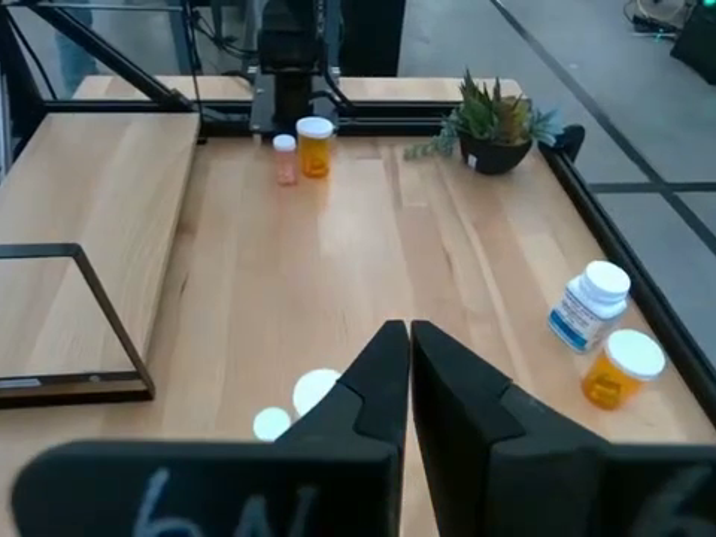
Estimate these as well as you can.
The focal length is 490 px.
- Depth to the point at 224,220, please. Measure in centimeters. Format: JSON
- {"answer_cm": 57.9}
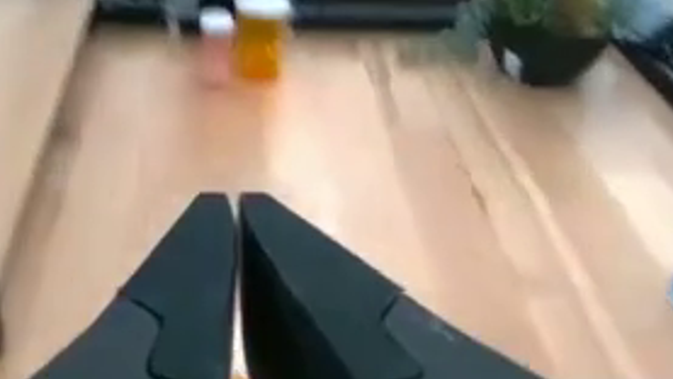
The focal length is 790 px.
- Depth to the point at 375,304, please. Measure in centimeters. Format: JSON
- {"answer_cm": 7.7}
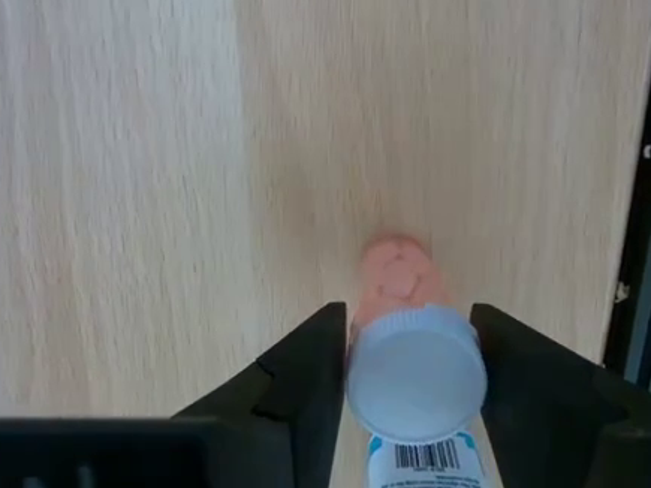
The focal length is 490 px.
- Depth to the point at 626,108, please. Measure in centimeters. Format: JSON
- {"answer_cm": 13.3}
